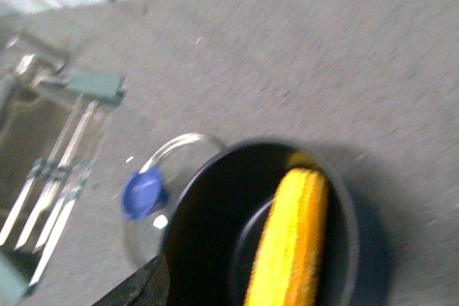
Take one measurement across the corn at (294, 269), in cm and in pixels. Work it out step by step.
Actual size ~ 5.1 cm
Edges: (253, 261), (318, 275)
Apparent size = sqrt((318 - 253)**2 + (275 - 261)**2) = 66 px
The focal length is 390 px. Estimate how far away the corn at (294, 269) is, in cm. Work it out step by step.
Depth = focal length * actual size / apparent size = 390 * 5.1 / 66 = 30.1 cm
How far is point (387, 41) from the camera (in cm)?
36.8
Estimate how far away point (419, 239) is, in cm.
29.2
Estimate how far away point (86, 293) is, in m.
0.50
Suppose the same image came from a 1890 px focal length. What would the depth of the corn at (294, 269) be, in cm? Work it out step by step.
Depth = focal length * actual size / apparent size = 1890 * 5.1 / 66 = 146.0 cm
